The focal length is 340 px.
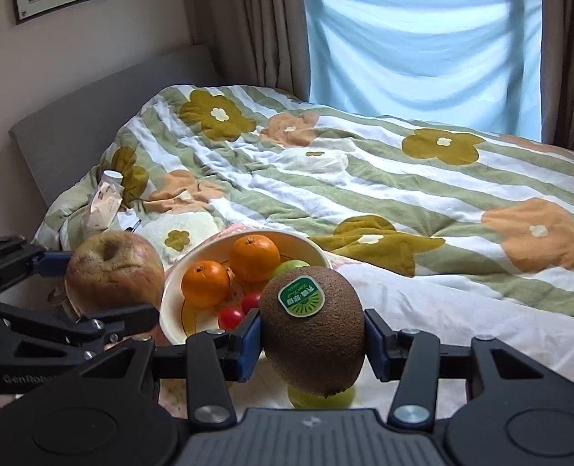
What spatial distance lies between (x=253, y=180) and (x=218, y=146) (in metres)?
0.26

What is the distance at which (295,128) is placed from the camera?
4.225ft

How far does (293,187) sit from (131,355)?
0.91m

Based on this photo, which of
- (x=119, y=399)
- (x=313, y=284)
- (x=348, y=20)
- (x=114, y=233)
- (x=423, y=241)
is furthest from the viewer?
(x=348, y=20)

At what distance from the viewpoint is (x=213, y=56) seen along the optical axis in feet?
5.35

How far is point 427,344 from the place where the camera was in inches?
3.40

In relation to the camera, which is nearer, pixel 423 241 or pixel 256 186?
pixel 423 241

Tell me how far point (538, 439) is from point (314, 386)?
91 millimetres

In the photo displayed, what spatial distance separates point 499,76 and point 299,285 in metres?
1.51

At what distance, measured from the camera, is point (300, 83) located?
5.318 feet

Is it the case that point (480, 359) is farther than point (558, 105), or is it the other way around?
point (558, 105)

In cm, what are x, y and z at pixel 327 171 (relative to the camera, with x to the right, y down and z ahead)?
(11.9, -18.3, 100.3)

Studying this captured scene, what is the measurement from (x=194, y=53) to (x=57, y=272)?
5.443 ft

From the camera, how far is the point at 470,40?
1113mm

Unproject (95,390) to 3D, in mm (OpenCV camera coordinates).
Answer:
(-42, 34, 60)

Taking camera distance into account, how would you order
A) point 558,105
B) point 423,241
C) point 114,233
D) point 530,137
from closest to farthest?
point 114,233 → point 423,241 → point 558,105 → point 530,137

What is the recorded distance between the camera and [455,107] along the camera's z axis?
132.0 cm

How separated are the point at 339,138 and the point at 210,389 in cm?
114.5

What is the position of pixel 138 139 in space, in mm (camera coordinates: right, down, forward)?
(-551, -342, 1136)

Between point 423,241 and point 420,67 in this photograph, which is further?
point 420,67

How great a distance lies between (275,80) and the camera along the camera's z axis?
1.60 m

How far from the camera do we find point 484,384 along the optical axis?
60 mm

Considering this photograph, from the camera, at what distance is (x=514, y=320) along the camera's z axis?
11.81 inches
